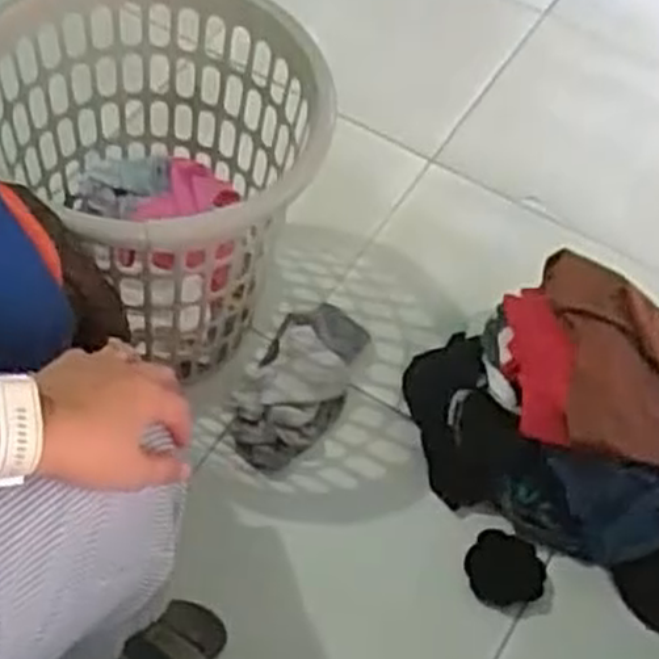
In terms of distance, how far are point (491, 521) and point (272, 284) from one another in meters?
0.403

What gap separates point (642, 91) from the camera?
1.605m

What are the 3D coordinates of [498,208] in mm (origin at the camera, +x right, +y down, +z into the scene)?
(230, -164, 1454)

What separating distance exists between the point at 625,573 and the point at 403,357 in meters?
0.369

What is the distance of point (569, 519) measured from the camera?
113.3 cm

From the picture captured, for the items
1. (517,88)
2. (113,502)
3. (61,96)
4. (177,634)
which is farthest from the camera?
(517,88)

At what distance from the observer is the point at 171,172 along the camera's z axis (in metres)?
1.222

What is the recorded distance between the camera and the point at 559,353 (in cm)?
111.1

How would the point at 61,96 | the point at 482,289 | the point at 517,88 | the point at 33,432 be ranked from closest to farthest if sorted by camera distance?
the point at 33,432, the point at 61,96, the point at 482,289, the point at 517,88

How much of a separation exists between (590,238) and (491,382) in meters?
0.373

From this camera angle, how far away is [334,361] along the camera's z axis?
1240mm

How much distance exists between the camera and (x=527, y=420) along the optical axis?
3.721 feet

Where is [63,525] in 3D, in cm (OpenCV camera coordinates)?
(-16.2, 12.0, 59.9)

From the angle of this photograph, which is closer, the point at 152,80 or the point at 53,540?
the point at 53,540

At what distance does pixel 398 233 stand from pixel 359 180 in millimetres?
101

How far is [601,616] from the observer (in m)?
1.106

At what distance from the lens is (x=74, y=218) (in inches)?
35.42

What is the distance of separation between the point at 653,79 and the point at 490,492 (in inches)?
30.71

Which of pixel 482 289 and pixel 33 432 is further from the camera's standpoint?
pixel 482 289

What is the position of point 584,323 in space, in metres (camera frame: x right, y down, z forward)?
(0.266, -0.004, 1.103)

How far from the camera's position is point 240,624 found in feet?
3.541

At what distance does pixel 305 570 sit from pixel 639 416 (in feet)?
1.294

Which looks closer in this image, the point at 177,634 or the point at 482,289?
the point at 177,634
